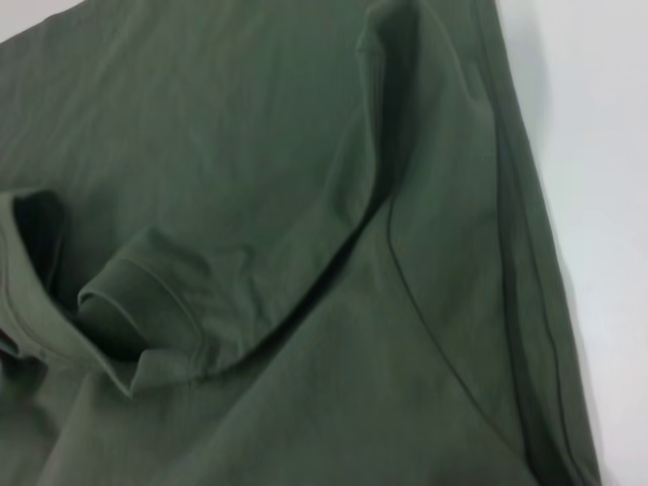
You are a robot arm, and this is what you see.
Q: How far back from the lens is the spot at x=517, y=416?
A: approximately 20.6 centimeters
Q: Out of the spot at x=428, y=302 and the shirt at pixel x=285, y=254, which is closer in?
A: the spot at x=428, y=302
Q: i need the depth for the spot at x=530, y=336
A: approximately 21.6 centimeters
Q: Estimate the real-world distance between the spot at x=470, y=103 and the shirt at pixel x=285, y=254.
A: approximately 10.5 centimeters
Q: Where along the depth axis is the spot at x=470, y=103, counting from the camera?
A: approximately 26.4 centimeters
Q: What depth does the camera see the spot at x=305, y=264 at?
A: approximately 27.1 centimeters
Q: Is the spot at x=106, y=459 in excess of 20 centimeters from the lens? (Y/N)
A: Y
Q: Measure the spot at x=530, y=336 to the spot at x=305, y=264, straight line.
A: approximately 10.1 centimeters
